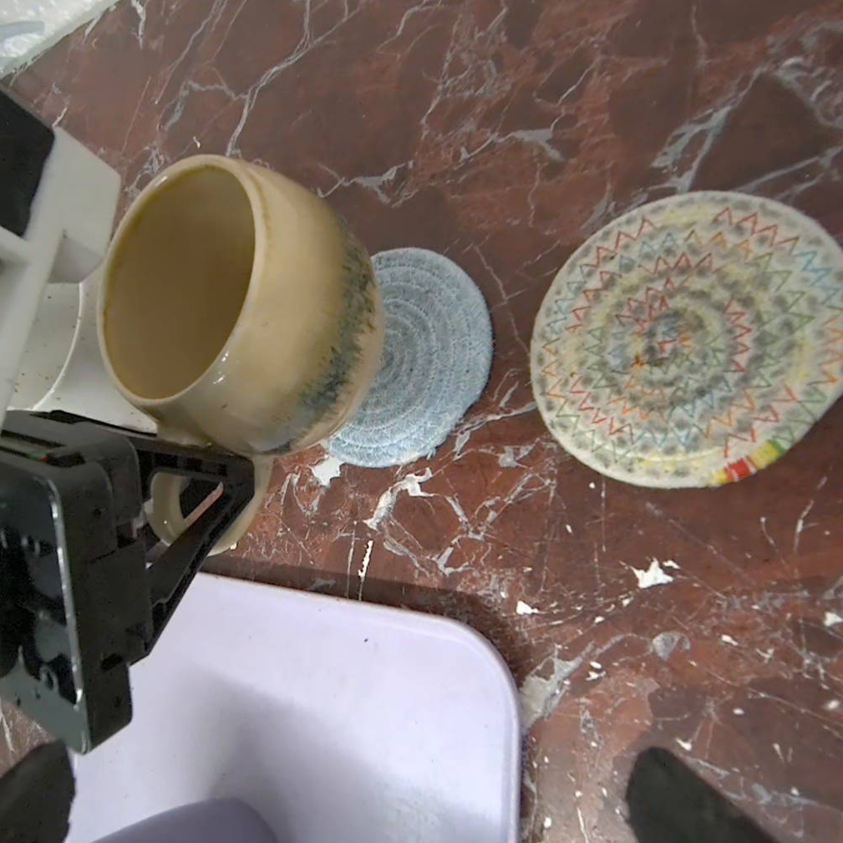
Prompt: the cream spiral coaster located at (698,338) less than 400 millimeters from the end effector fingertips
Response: Yes.

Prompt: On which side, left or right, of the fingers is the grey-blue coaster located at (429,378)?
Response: Right.

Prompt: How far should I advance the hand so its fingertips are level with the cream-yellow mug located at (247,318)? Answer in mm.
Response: 110 millimeters.

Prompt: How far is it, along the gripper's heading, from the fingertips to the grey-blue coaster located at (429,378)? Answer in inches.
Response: 7.6 inches.

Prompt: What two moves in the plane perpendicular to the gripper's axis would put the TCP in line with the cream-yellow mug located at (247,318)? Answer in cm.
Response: Left 2.6 centimeters, then up 4.3 centimeters.

